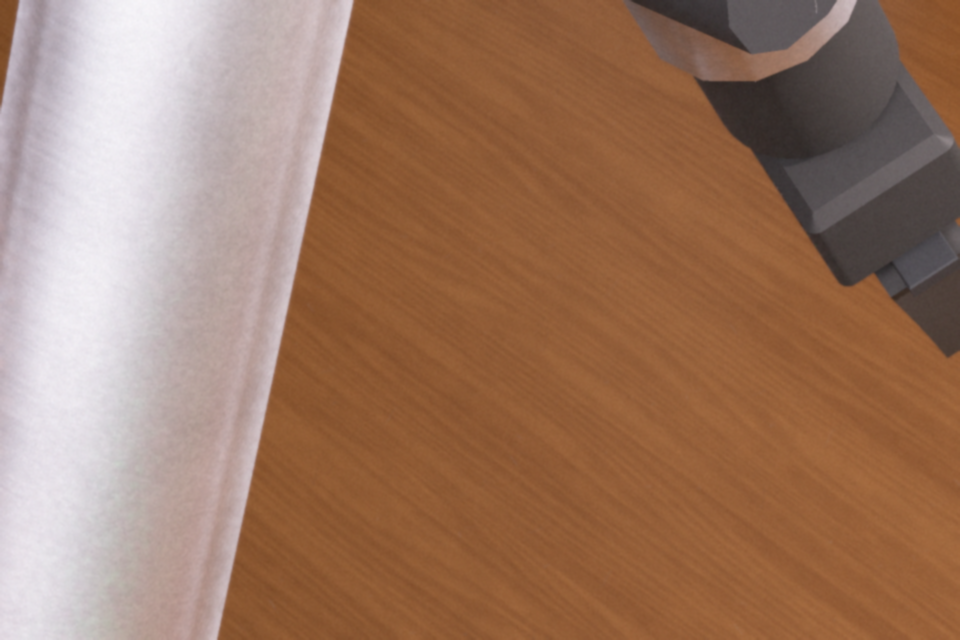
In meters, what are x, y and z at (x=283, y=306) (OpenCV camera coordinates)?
(-0.038, -0.003, 0.683)

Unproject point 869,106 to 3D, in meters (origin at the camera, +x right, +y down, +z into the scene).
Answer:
(0.100, -0.055, 0.917)

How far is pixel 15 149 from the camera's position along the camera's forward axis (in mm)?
661

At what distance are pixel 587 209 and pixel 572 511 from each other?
0.323m

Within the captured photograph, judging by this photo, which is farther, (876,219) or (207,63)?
(876,219)

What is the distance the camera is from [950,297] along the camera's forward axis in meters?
0.985

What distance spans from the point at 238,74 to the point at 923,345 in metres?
1.885

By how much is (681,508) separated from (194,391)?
1699 mm

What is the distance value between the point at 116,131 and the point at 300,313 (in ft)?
6.083

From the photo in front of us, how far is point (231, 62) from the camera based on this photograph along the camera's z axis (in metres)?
0.640

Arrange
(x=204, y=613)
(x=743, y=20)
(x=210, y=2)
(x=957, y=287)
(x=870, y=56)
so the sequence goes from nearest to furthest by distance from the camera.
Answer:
1. (x=210, y=2)
2. (x=204, y=613)
3. (x=743, y=20)
4. (x=870, y=56)
5. (x=957, y=287)

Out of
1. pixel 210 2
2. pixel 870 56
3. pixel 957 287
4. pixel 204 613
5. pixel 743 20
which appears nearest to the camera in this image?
pixel 210 2

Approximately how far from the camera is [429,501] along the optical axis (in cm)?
235.4

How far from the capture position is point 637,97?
2.705 m

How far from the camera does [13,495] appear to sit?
67.9 cm

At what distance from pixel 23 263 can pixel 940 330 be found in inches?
16.02

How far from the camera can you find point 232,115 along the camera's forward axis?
64.5 centimetres

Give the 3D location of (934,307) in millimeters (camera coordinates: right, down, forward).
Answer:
(126, -3, 985)

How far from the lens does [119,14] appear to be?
63.6 centimetres

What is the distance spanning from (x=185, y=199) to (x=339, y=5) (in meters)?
0.045

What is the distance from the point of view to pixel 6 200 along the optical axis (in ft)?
2.182

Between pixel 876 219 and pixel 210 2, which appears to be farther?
pixel 876 219

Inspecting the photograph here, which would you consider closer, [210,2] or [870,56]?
[210,2]
